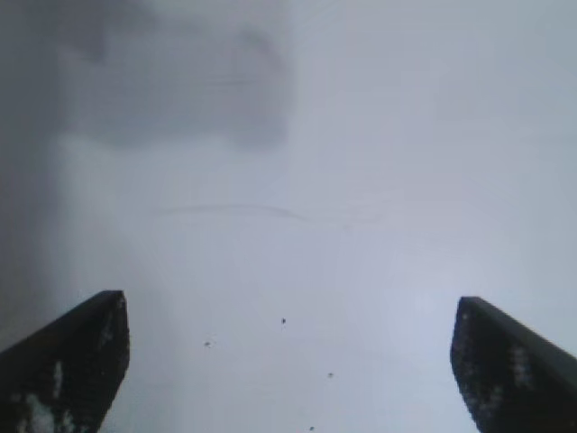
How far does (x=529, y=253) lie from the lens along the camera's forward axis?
257 mm

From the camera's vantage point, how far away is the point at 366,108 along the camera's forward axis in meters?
0.25

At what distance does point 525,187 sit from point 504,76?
2.39 inches

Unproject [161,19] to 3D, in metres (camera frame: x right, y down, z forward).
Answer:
(-0.069, -0.099, 0.247)

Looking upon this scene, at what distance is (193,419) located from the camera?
0.27 meters

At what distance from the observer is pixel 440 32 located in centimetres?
24.6

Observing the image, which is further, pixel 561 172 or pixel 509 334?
pixel 561 172

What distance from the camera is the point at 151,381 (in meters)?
0.27

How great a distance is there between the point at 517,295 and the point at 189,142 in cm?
20.0

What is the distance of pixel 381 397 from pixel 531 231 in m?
0.12

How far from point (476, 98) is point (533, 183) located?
0.06 m

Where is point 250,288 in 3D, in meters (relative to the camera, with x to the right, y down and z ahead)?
(-0.023, 0.046, 0.262)

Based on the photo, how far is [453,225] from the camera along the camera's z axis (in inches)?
10.10

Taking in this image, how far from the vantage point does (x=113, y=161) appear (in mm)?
256

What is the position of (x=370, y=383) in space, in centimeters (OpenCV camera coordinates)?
(4.6, 10.2, 26.7)

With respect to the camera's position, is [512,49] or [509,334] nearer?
[509,334]

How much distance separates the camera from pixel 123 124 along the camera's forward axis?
9.98 inches

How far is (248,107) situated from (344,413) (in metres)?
0.18

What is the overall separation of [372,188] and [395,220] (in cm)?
2.2

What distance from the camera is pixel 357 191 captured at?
255mm

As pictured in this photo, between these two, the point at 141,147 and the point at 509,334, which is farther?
the point at 141,147
